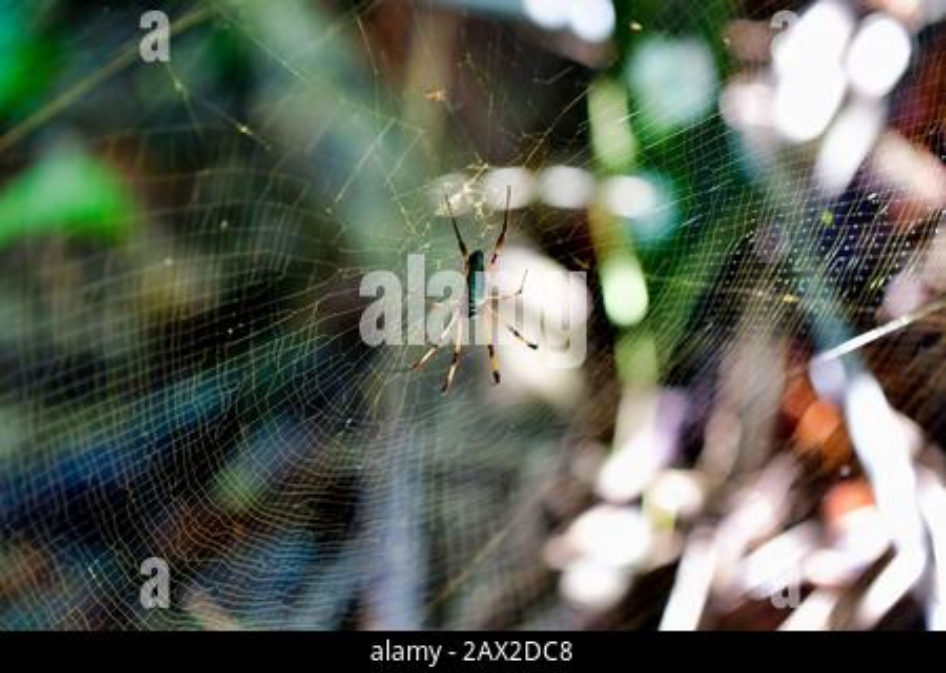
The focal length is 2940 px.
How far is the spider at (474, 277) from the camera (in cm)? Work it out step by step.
Endpoints: (508, 188), (443, 391)
Physical size ≈ 7.5 cm
Apparent size = sqrt((508 - 443)^2 + (391 - 188)^2) = 213 px
Depth = focal length * physical size / apparent size = 2940 * 7.5 / 213 = 103.5 cm
